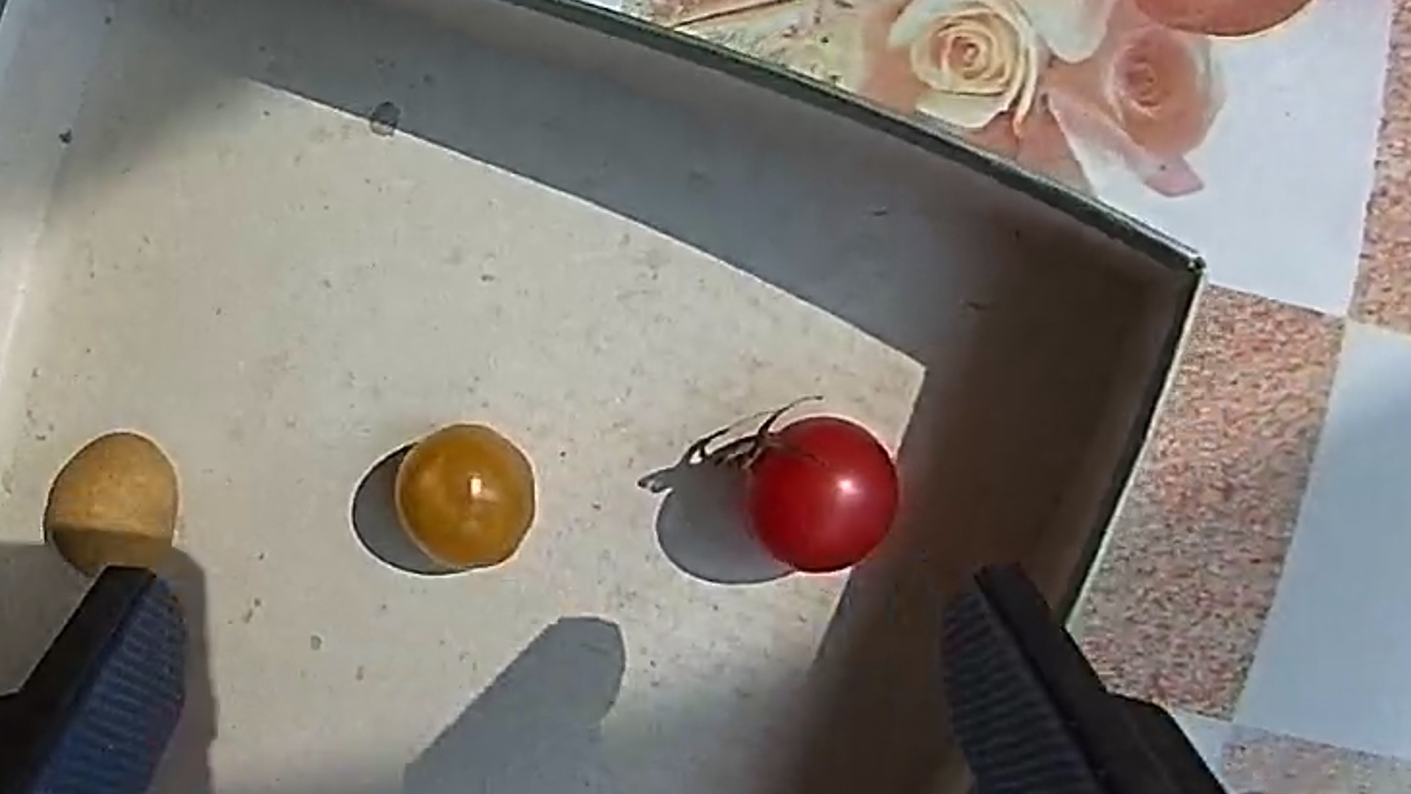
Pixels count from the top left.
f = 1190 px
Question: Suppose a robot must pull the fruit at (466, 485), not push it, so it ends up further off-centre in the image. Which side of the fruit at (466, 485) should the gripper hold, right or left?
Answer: left

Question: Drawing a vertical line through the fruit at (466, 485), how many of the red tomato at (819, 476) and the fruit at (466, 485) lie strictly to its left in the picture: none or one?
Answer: none

